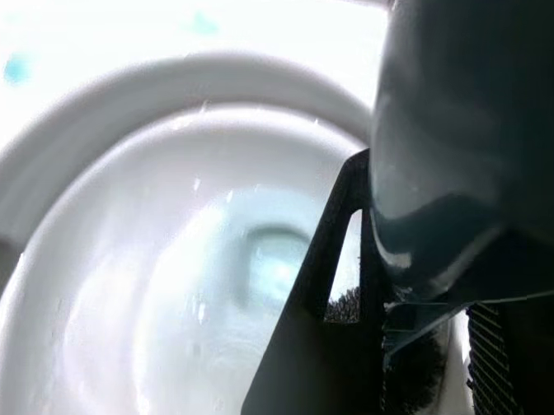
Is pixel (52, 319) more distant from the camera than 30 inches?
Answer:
nope
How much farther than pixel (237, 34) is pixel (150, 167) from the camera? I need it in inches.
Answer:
3.0 inches
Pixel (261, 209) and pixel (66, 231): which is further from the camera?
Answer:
pixel (261, 209)
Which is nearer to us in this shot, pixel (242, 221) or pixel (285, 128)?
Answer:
pixel (285, 128)
